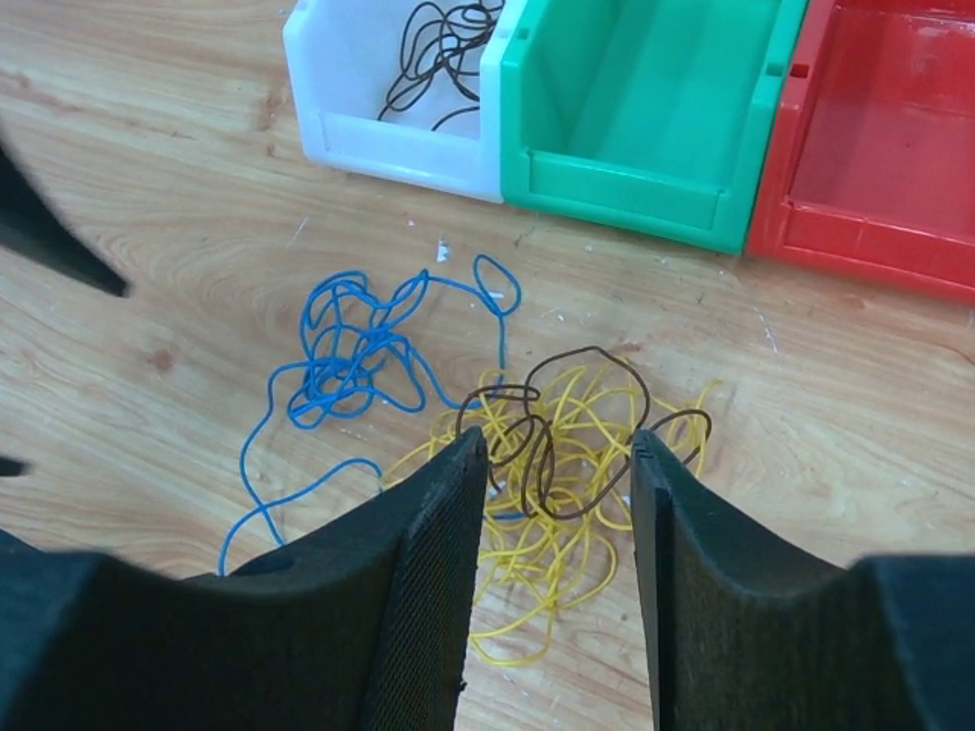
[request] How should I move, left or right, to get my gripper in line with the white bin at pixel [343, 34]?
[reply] left
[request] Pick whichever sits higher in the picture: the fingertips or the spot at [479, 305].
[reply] the spot at [479, 305]
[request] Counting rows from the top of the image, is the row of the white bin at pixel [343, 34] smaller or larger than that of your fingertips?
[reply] smaller
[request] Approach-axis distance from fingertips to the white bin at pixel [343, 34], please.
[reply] 276 millimetres
